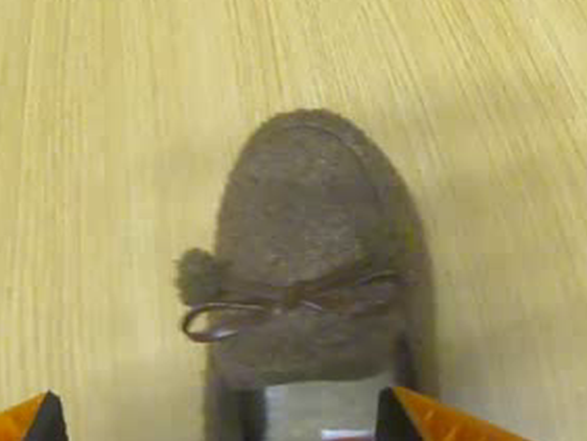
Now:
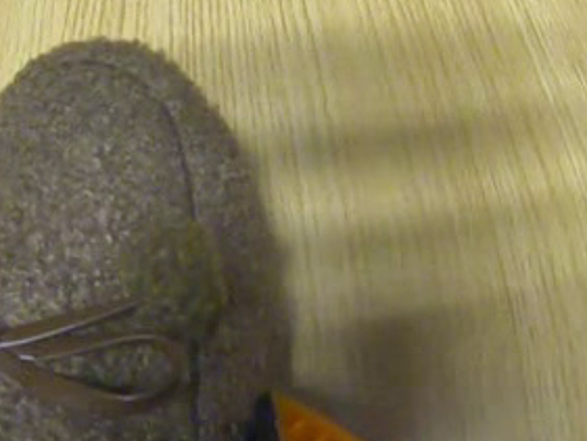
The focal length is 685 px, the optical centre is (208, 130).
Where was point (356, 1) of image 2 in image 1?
[442, 54]
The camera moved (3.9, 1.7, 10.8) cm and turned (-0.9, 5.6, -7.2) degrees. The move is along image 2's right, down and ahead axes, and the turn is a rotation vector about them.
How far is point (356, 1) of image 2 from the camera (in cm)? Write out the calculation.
In image 1: (442, 54)
Lens distortion: too large to triangulate
Depth by eye ≈ 24.4 cm
